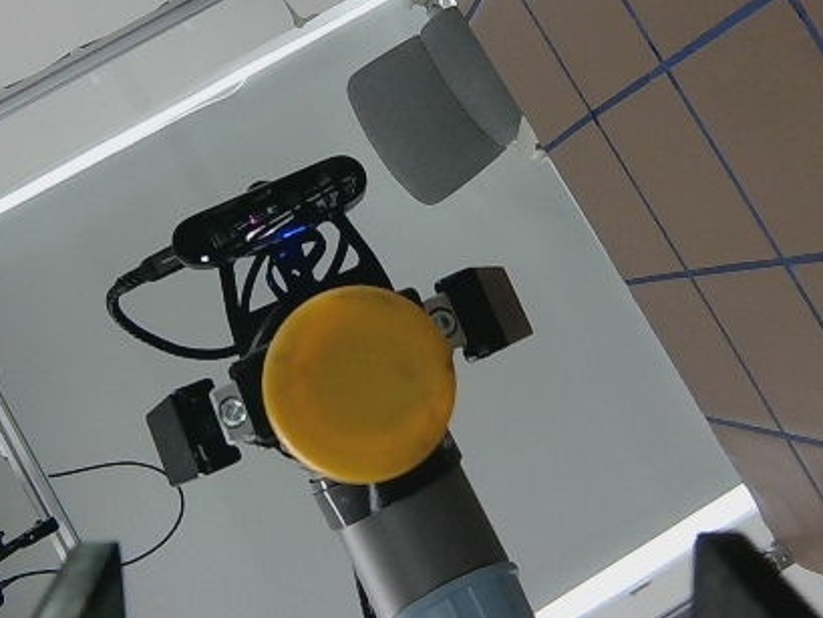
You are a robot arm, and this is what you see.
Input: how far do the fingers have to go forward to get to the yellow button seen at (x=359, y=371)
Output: About 3.2 cm, forward only.
